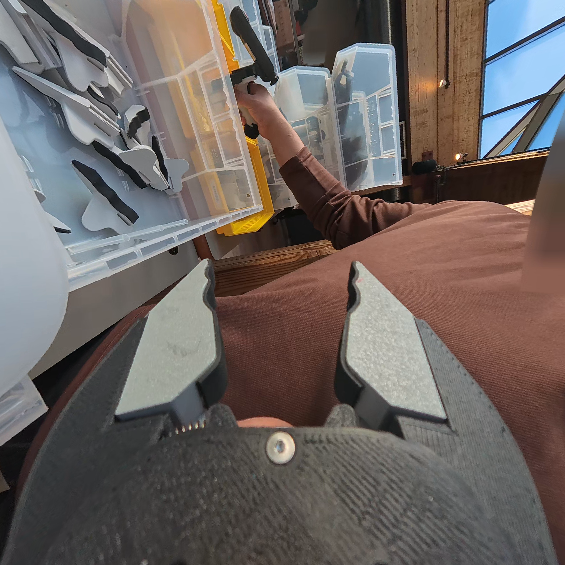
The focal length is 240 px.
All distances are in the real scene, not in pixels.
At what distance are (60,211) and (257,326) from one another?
0.264m

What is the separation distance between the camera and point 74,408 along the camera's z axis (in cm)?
6.1

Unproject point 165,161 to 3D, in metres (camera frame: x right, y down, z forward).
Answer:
(-0.222, -0.230, 0.449)

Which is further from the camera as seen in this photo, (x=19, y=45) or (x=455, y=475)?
(x=19, y=45)

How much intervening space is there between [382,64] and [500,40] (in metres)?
5.690

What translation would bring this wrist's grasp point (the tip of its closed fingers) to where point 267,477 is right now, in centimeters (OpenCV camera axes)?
(-0.3, 5.3, -10.7)

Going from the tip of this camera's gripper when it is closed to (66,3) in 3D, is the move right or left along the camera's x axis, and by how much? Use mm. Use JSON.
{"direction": "left", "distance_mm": 292}

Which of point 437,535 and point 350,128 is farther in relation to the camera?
point 350,128

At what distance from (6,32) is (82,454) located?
41.3 cm

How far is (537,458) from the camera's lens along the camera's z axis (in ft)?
0.477

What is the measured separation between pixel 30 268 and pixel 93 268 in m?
0.062

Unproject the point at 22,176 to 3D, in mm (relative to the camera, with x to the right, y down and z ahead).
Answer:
(-82, -33, 75)

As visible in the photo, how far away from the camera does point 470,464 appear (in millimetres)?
51

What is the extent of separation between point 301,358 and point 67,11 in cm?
55.1

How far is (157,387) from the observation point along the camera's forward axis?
0.065 meters

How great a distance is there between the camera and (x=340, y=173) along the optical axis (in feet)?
2.450

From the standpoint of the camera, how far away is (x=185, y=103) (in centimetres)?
43.0

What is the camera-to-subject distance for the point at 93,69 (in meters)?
0.303

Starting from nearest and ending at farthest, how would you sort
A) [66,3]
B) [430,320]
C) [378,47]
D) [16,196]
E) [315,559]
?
[315,559] < [16,196] < [430,320] < [66,3] < [378,47]

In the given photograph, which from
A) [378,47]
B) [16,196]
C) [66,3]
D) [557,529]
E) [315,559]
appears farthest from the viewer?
[378,47]

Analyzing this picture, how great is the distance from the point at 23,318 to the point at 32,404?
0.170 feet

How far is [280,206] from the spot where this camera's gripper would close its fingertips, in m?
0.715

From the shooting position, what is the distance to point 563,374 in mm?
160

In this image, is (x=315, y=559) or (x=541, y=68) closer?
(x=315, y=559)

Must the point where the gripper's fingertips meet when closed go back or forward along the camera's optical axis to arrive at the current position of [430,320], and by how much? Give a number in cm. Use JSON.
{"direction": "forward", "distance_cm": 5.5}

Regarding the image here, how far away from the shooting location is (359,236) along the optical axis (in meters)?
0.527

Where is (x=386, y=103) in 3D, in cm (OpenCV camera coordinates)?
(29.6, -50.6, 67.2)
